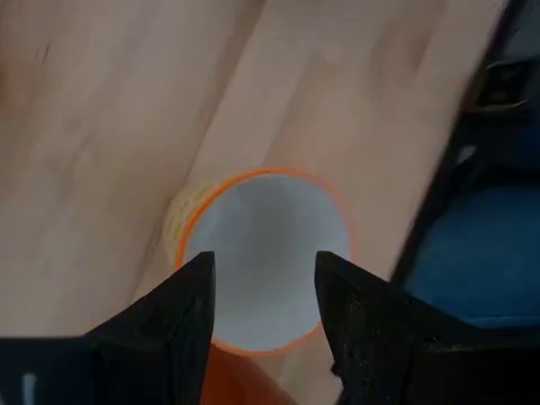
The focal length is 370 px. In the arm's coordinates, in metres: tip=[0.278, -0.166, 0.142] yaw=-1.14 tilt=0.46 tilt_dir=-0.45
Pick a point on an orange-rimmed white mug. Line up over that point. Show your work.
Orange-rimmed white mug: at (264, 217)
Spot straight below the gripper: (222, 245)
Offset right in the picture ≈ 0.019 m
Offset up in the picture ≈ 0.011 m
Picture right, in the arm's axes = (cos(yaw), sin(yaw)) = (cos(-1.14), sin(-1.14)) = (0.418, -0.909)
Picture up, in the arm's axes = (-sin(yaw), cos(yaw)) = (0.909, 0.418)
Move = offset right * picture right + offset up * picture up = 0.019 * (0.418, -0.909) + 0.011 * (0.909, 0.418) = (0.018, -0.013) m
Target = tip + move = (0.278, -0.166) + (0.018, -0.013) = (0.296, -0.179) m
Length of the move = sqrt(0.018^2 + (-0.013)^2) = 0.022 m
Already lined up (within 0.02 m)? 0.022 >= 0.02, so no
